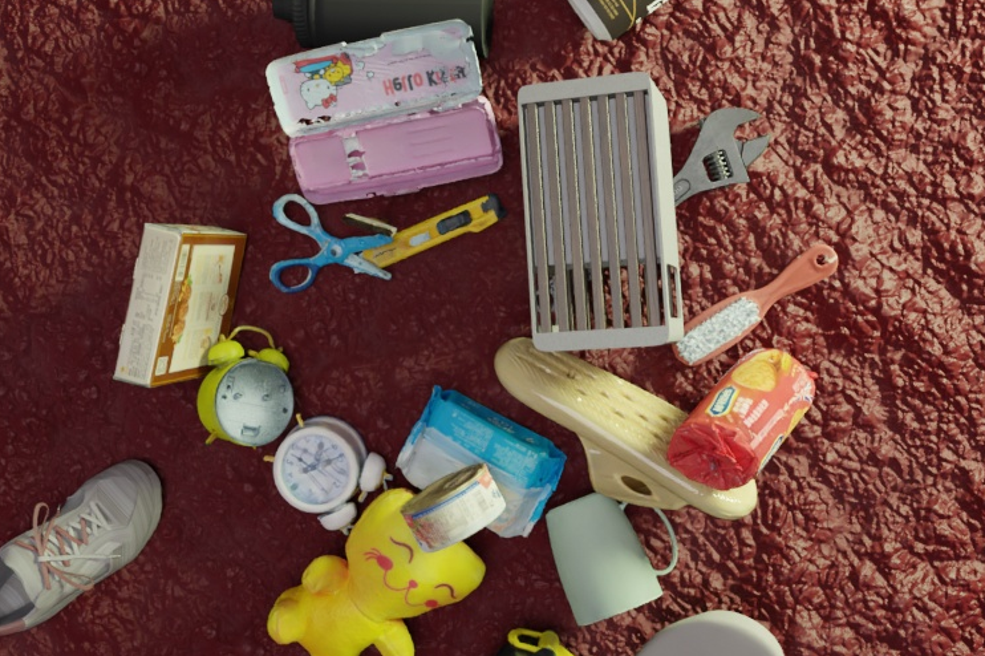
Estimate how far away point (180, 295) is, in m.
1.121
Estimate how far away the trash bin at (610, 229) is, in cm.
107.7
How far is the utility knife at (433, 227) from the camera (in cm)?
117.1
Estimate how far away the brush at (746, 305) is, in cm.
111.0
